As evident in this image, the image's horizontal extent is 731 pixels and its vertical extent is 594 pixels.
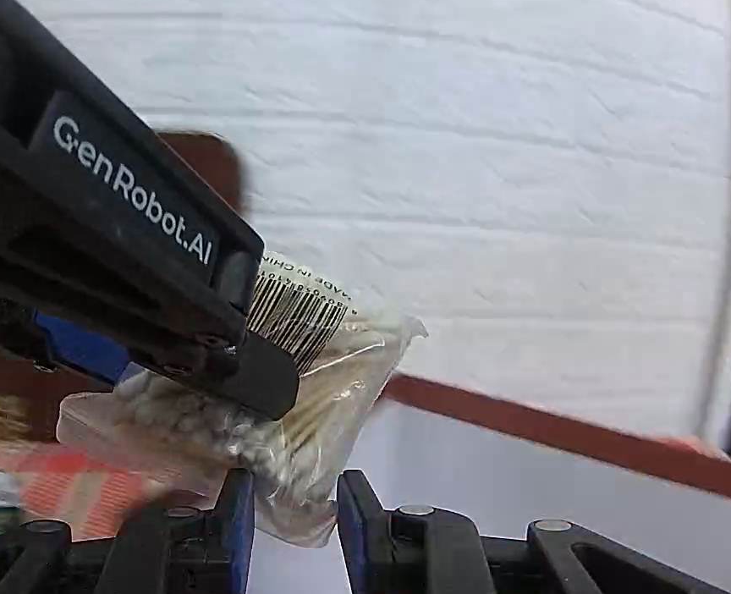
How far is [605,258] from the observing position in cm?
53.0

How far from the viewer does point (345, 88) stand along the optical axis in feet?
1.503

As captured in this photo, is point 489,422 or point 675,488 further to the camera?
point 489,422

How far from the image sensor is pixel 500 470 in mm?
294

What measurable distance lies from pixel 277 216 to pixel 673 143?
36.8 cm

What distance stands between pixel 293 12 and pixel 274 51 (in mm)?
34

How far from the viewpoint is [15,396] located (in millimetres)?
424

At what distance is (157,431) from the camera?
0.154 metres

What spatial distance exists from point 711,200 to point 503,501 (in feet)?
1.368

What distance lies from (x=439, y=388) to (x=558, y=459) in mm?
70

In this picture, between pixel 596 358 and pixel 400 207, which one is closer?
pixel 400 207

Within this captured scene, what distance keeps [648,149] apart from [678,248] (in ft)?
0.322

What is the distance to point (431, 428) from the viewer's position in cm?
31.3

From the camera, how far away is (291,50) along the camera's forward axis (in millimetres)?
444

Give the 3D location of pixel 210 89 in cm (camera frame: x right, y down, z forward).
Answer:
(-11.2, -15.5, 43.7)

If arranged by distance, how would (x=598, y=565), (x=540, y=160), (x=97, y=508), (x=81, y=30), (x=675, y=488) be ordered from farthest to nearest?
(x=540, y=160) > (x=81, y=30) > (x=97, y=508) > (x=675, y=488) > (x=598, y=565)

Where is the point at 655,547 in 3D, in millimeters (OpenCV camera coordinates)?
(138, 114, 254)

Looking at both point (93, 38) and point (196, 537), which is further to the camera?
point (93, 38)

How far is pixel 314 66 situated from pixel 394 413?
27.2cm

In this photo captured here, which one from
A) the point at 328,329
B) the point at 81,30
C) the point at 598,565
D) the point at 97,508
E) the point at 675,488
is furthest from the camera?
the point at 81,30

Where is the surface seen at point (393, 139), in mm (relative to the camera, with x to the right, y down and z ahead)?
(23, -121, 473)

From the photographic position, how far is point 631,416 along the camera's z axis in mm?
570

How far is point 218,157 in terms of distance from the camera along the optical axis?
1.410 ft
